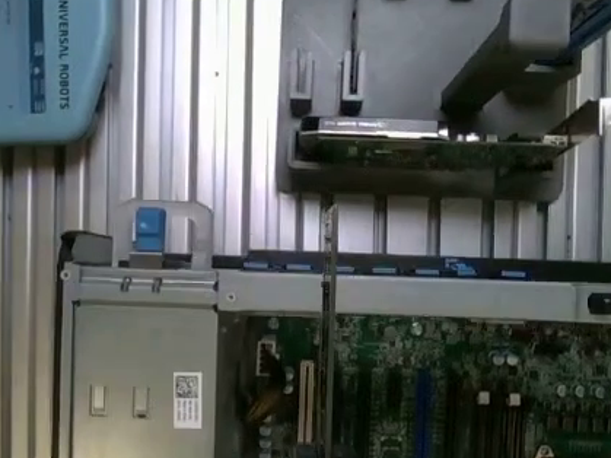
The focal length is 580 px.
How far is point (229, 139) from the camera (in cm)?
42.4
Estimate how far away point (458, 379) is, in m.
0.40
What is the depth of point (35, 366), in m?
0.43
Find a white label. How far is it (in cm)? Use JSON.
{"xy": [188, 382], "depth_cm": 25.9}
